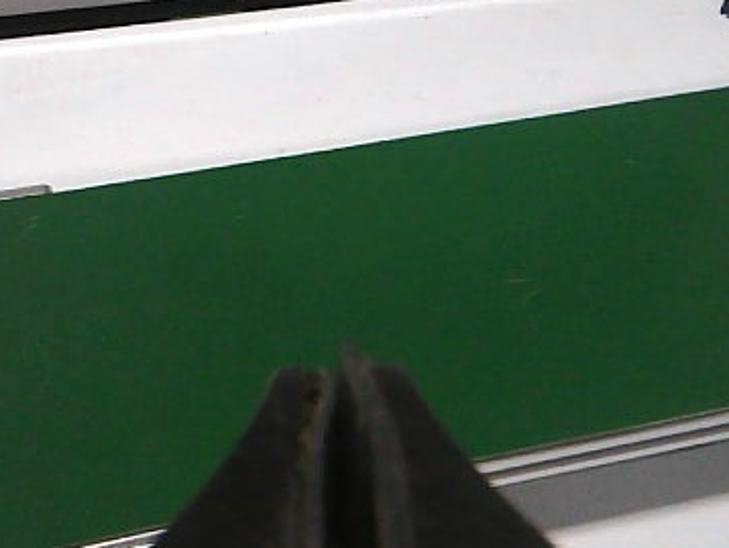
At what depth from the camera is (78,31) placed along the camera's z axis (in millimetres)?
566

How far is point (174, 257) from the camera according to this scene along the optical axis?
38.1cm

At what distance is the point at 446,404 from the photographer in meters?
0.35

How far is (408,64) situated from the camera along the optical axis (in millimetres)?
555

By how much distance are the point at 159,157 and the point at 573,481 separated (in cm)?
26.2

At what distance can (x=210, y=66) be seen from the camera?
548 mm

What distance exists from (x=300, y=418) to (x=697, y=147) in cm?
35.9

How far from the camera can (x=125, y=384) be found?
34.7cm

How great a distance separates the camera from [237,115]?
52.6 cm

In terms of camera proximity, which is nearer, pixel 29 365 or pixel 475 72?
pixel 29 365

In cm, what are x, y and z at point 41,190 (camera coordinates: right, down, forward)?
(-13.1, -3.4, 39.9)

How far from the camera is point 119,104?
52.7cm

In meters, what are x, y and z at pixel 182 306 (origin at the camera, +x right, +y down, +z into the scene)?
(-0.067, 0.012, 0.367)

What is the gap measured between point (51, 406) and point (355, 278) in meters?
0.12

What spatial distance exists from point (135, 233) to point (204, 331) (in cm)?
5.5

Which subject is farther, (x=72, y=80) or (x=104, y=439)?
(x=72, y=80)

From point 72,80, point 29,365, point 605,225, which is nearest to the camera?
point 29,365

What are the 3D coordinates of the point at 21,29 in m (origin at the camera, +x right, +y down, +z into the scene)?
(-0.197, -0.140, 0.562)

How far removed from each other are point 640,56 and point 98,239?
33.4cm

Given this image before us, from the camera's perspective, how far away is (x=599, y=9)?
1.930 ft

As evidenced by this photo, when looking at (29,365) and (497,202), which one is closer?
(29,365)

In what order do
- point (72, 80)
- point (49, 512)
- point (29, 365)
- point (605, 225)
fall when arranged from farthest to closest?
point (72, 80), point (605, 225), point (29, 365), point (49, 512)

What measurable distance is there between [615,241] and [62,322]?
0.21 metres
